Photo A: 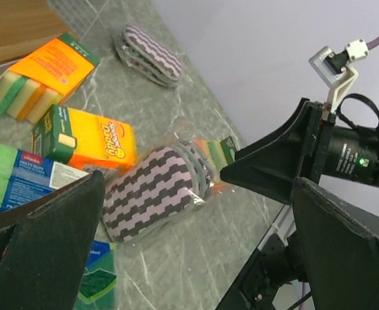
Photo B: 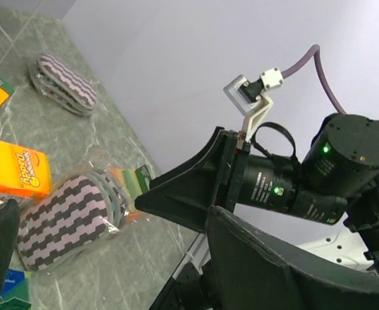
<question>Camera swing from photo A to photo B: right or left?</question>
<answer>right</answer>
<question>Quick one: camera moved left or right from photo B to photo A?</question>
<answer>left</answer>
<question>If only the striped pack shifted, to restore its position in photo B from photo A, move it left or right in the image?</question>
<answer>left</answer>
